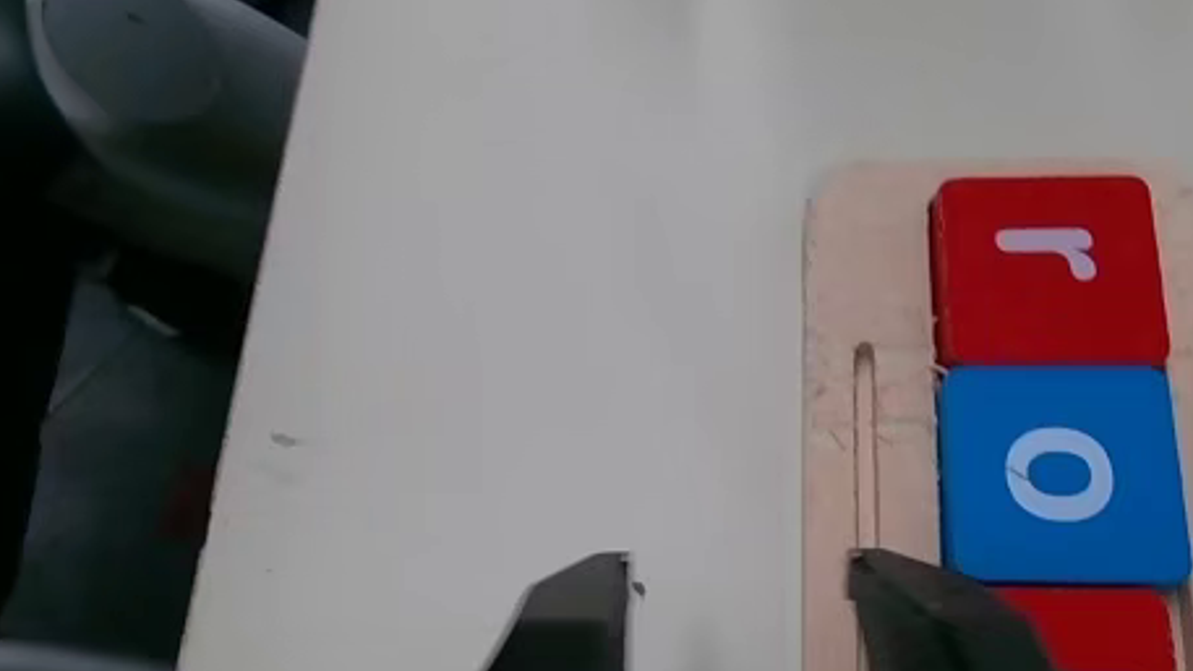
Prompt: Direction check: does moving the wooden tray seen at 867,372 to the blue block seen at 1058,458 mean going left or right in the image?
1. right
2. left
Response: 1. right

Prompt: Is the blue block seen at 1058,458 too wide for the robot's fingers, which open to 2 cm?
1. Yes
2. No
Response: 1. Yes

